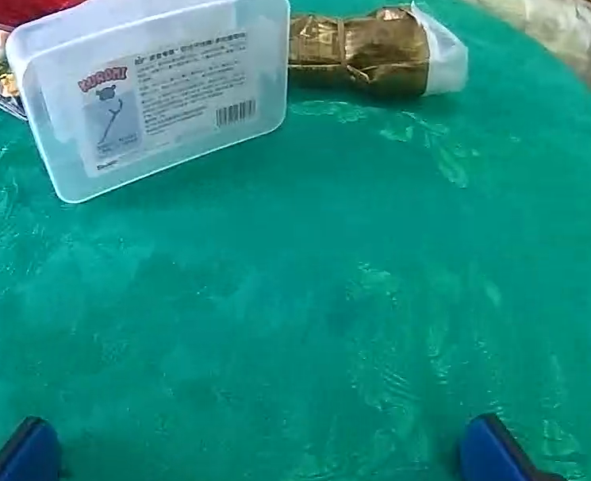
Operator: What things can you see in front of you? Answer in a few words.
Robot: Clear plastic box, gold-wrapped package, gripper tips
Operator: Answer this for the image: the gold foil wrapper near 369,49 closer to the camera than the spot at pixel 220,389? Reply YES or NO.
Robot: NO.
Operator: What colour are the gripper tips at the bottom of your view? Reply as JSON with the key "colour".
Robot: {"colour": "blue"}
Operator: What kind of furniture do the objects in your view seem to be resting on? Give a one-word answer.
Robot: Table
